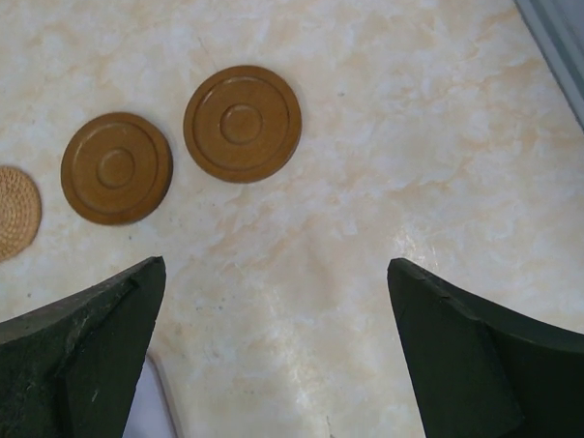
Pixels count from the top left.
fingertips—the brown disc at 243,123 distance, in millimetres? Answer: 222
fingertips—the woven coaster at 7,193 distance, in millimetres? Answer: 355
